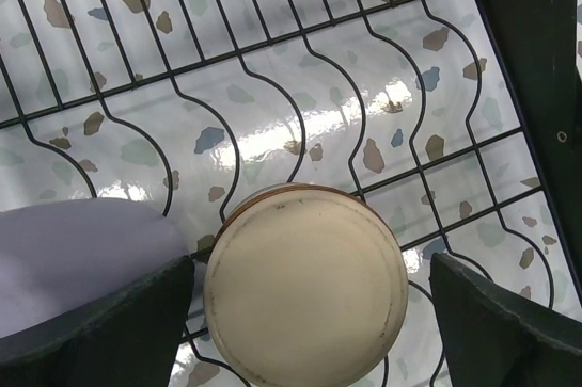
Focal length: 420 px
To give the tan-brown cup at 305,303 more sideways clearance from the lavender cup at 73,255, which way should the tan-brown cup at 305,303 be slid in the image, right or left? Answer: right
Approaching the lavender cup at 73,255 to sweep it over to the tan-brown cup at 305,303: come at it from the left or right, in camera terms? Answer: left
